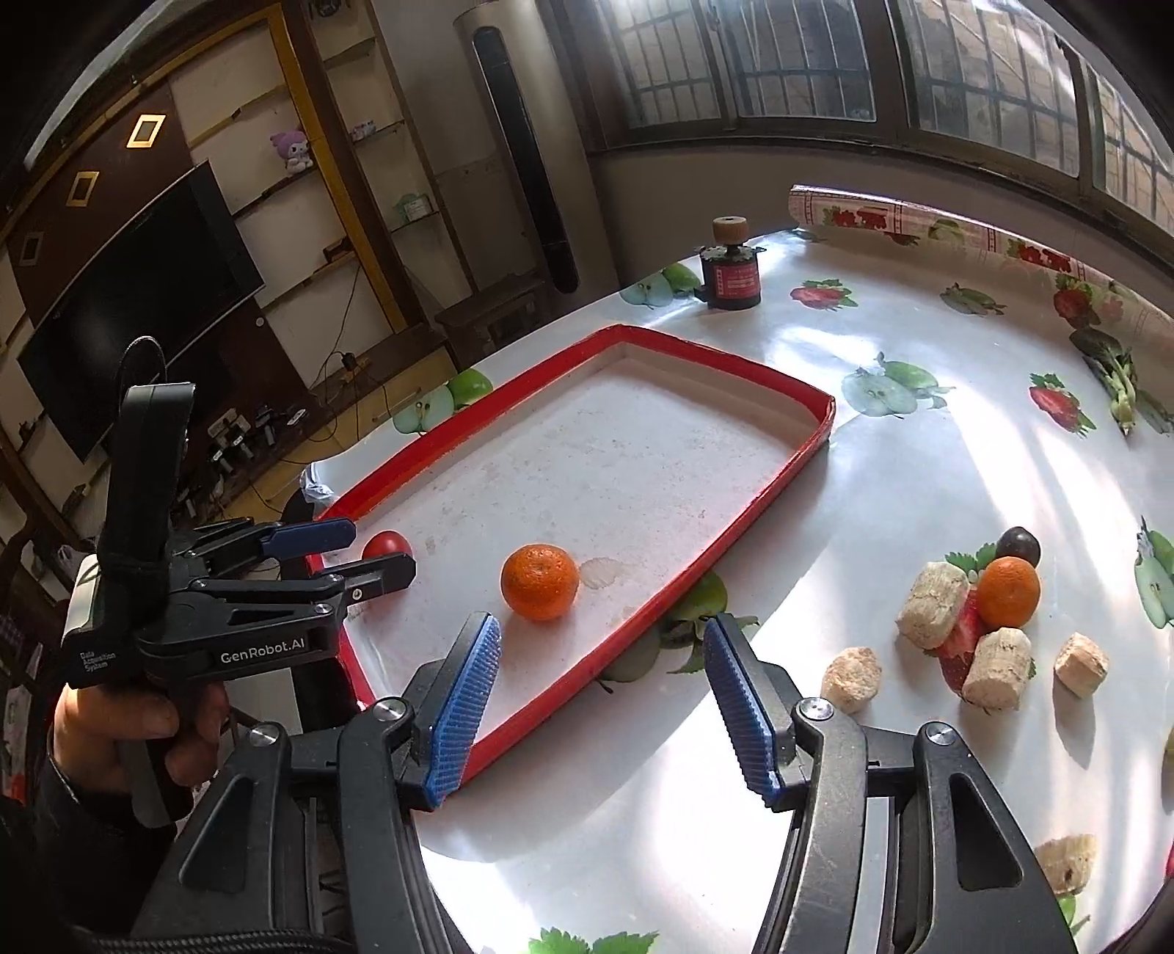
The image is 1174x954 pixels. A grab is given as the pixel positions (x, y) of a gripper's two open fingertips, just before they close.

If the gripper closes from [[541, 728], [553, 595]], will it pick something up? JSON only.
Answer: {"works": false, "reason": "finger_hits_object"}

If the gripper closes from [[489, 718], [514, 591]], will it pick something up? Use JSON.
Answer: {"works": false, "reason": "finger_hits_object"}

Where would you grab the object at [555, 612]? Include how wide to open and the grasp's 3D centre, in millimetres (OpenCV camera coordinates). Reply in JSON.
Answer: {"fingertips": [[495, 624], [599, 566]], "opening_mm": 59, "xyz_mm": [-25, 44, 217]}

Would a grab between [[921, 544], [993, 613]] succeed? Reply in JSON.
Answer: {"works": false, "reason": "slips"}

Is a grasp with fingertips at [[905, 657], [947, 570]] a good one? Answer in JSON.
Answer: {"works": true}

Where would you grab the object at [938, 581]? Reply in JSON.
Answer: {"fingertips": [[873, 586], [979, 638]]}

